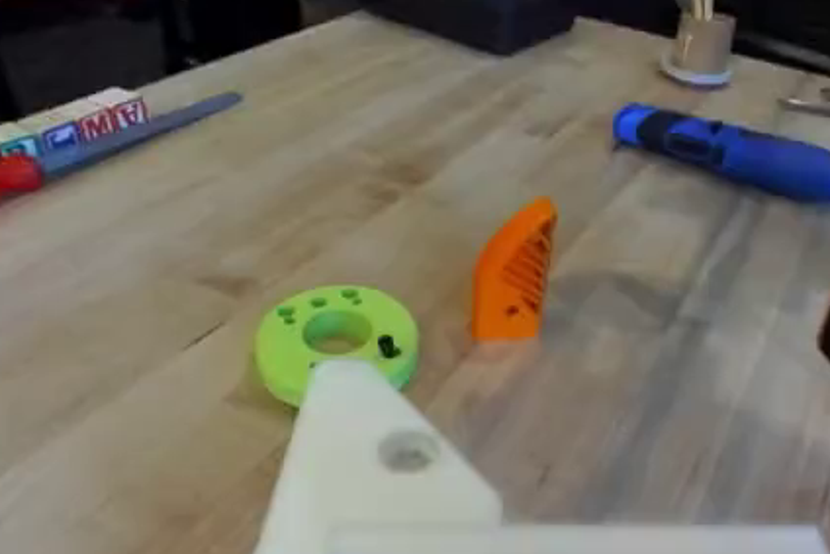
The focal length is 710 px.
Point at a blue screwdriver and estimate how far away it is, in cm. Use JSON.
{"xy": [780, 165], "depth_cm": 58.0}
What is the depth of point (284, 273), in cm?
46.4
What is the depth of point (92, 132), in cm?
56.5
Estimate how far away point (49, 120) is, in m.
0.546
